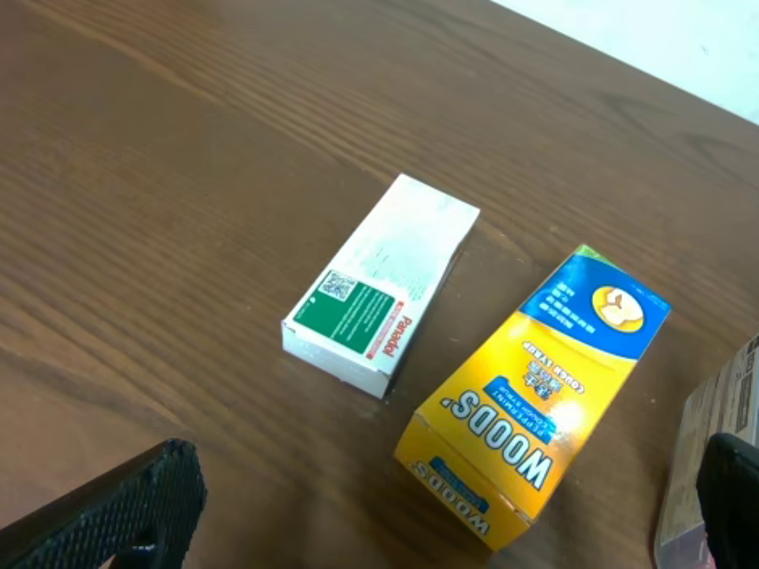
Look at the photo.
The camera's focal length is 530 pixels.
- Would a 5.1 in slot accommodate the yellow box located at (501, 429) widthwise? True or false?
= true
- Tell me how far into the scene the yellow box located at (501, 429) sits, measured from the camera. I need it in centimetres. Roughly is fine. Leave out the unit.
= 20
